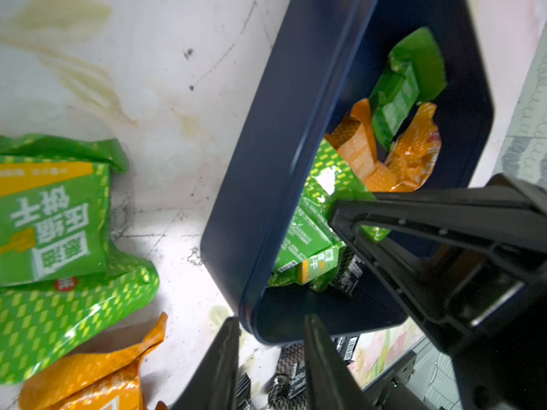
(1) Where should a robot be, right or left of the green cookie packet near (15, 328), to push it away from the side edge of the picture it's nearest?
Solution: left
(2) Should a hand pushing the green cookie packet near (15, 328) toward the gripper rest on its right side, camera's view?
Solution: no
